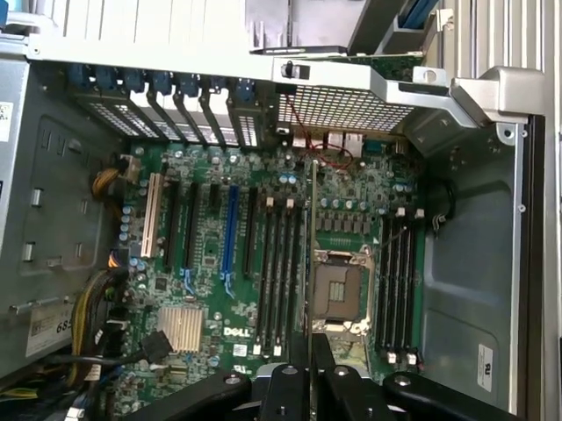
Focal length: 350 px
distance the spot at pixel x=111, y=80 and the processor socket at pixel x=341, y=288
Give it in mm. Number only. 282
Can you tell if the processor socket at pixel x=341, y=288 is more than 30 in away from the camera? no
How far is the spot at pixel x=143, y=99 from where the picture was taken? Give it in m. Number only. 0.269
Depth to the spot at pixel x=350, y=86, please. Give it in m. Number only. 0.225
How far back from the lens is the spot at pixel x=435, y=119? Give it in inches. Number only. 10.6
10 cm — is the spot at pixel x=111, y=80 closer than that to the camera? no
